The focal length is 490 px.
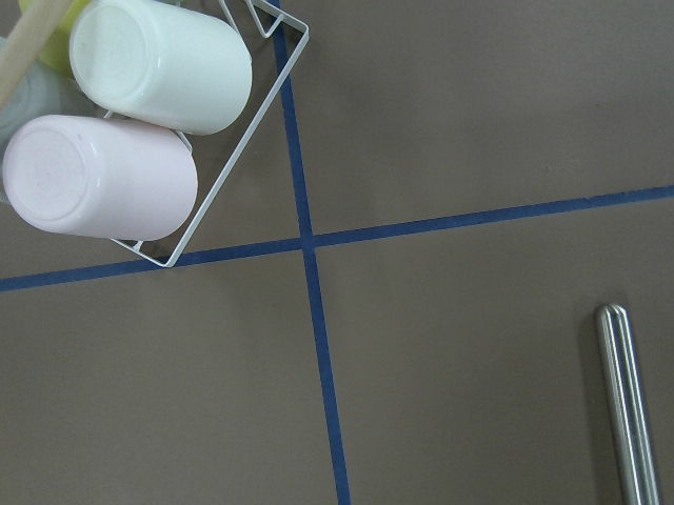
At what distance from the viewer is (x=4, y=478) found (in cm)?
37.7

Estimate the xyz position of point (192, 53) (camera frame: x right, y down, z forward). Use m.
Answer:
(-0.078, -0.108, 0.262)

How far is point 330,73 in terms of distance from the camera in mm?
408

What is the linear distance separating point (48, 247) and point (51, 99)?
0.558 ft

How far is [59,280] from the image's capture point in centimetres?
38.9

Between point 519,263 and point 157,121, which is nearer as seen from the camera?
point 157,121

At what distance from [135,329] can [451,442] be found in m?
0.265

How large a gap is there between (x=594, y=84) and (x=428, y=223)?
0.186 m

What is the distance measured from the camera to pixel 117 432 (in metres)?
0.381

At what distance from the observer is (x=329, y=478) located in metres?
0.382

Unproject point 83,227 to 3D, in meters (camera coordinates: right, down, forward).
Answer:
(-0.127, -0.014, 0.245)

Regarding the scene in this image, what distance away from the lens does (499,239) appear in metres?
0.400

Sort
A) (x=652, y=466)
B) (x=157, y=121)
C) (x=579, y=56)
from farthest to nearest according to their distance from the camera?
(x=579, y=56) → (x=652, y=466) → (x=157, y=121)

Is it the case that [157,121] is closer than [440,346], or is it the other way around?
[157,121]

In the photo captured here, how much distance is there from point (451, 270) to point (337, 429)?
0.156m

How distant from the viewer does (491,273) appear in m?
0.398

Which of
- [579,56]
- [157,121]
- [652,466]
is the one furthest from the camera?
[579,56]

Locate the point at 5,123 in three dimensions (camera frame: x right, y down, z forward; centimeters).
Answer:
(-16.5, -6.6, 24.2)

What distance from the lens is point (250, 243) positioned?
395mm

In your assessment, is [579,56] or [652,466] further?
[579,56]

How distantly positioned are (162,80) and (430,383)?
0.288m

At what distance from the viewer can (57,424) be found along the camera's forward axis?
381 mm

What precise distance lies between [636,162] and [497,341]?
0.627ft
